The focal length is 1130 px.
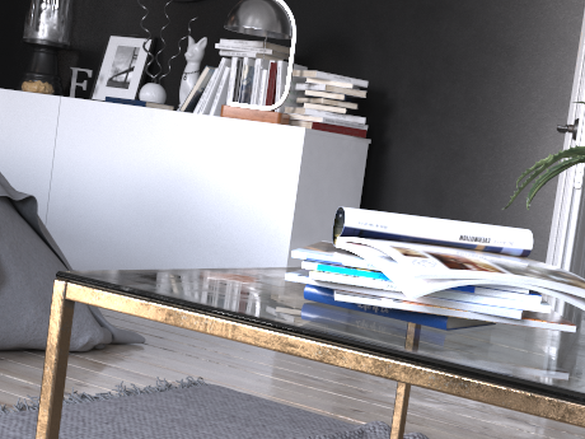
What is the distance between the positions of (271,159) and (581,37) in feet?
4.80

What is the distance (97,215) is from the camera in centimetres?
558

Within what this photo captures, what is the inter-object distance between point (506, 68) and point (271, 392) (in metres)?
2.19

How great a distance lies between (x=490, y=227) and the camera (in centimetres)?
169

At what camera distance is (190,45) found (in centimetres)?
571

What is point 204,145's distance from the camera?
5220mm

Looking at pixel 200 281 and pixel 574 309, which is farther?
pixel 574 309

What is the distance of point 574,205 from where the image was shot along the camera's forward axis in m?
3.85

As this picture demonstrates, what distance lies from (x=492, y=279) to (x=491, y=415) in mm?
2381

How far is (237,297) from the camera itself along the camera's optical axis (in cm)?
156

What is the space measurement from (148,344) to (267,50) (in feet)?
5.98

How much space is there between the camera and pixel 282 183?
16.3ft

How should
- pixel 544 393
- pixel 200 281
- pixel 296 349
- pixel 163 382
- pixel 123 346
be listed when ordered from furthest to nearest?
pixel 123 346 > pixel 163 382 > pixel 200 281 > pixel 296 349 > pixel 544 393

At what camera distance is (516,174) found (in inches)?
199

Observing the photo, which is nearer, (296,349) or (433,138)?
(296,349)

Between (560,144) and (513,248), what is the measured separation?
337cm

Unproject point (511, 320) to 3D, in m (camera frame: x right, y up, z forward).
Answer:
(0.29, -0.13, 1.45)

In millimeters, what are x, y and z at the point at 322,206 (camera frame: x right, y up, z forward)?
(137, 57, 5119)

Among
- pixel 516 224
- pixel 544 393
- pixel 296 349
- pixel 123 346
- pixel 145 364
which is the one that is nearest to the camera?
pixel 544 393

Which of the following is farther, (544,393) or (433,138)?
(433,138)

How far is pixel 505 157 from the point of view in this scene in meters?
5.08

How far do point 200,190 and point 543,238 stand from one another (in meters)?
1.58

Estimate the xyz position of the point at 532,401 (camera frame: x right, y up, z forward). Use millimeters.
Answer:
(258, -196, 1193)
